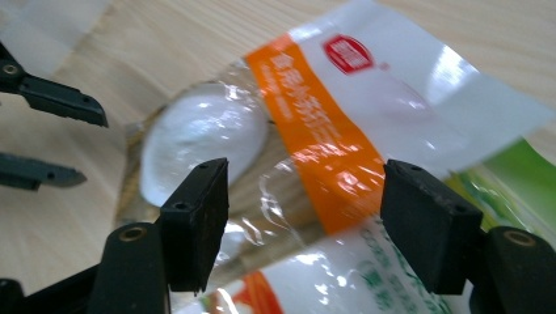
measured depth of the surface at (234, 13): 23.5 centimetres
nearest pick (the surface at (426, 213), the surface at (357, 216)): the surface at (426, 213)
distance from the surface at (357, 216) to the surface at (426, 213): 5.2 centimetres
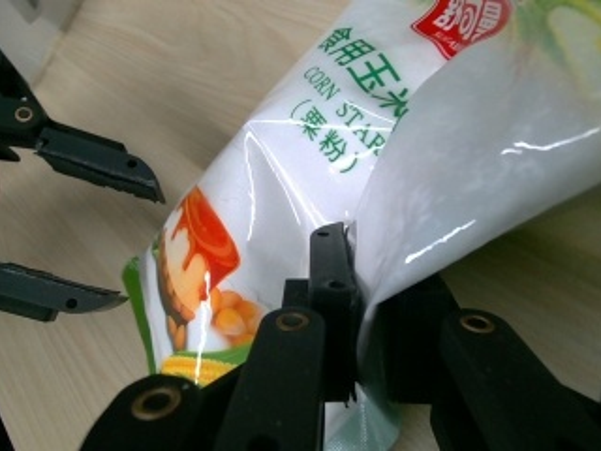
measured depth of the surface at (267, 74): 19.7 centimetres
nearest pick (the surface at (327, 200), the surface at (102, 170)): the surface at (327, 200)
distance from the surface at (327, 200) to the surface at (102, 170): 8.6 centimetres
